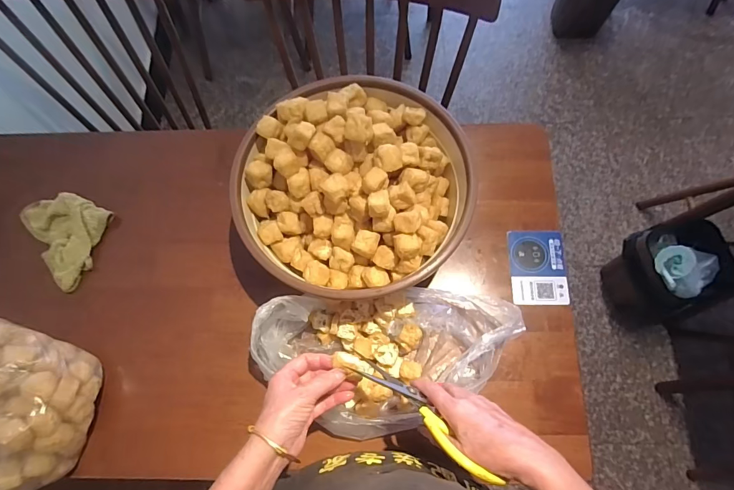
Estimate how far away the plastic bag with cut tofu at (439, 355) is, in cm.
54.3
